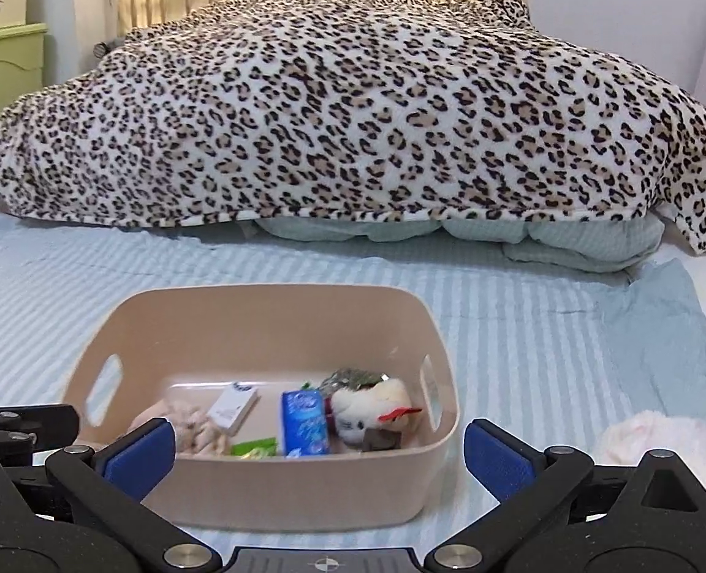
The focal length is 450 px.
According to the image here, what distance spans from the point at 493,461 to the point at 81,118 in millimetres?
918

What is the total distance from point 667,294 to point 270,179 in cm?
62.7

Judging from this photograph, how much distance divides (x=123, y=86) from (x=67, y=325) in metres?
0.481

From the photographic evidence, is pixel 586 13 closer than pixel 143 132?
No

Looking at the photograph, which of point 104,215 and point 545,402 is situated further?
point 104,215

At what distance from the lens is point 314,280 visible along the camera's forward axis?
65.3 centimetres

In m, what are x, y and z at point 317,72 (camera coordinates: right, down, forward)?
(-0.049, -0.317, 0.625)

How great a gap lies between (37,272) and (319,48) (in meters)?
0.592

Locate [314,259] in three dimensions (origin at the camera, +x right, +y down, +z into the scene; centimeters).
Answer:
(-5.9, -4.1, 70.6)

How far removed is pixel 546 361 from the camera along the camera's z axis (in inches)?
20.21

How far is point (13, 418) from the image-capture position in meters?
0.123

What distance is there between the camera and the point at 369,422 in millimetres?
390

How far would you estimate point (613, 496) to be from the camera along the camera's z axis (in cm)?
7.7

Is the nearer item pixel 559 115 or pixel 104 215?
pixel 559 115

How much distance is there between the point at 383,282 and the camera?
0.652 meters

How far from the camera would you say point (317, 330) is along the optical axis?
460mm

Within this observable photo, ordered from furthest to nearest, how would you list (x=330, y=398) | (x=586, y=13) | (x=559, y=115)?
(x=586, y=13)
(x=559, y=115)
(x=330, y=398)

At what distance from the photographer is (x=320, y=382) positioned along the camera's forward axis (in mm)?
478

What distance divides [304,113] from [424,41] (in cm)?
22.6

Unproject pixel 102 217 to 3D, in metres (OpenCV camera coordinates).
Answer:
(-0.469, -0.137, 0.767)

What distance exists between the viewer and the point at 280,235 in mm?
749

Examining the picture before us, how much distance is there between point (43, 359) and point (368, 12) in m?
0.756

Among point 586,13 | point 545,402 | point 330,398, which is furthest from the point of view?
point 586,13
